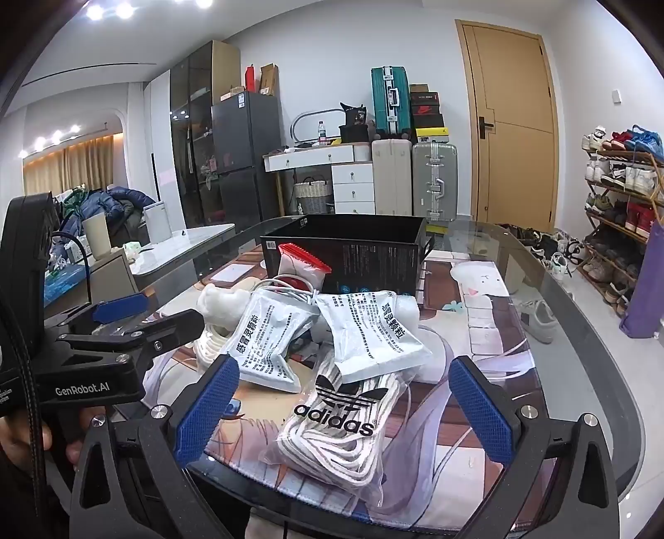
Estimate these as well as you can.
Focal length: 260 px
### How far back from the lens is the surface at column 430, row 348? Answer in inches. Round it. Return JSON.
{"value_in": 8}

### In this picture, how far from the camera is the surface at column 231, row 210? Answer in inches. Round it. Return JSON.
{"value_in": 92}

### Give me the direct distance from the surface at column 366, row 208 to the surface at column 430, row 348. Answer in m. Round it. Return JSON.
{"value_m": 1.92}

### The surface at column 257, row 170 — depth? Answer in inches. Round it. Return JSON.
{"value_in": 82}

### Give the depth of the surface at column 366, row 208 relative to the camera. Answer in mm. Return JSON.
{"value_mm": 1994}

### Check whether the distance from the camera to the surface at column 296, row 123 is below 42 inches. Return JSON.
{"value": false}

